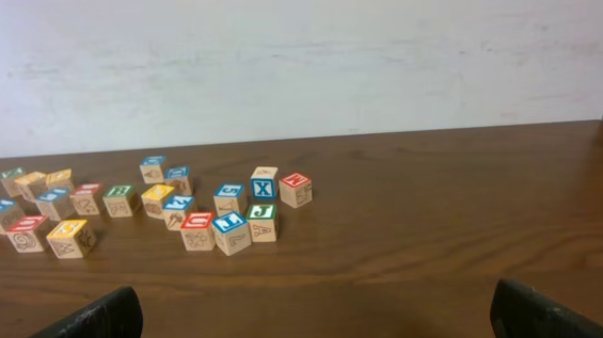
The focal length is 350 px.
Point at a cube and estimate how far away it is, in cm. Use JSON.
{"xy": [197, 234], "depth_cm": 36.2}
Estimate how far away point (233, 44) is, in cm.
53.6
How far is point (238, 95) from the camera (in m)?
0.58
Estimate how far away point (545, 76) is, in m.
0.58
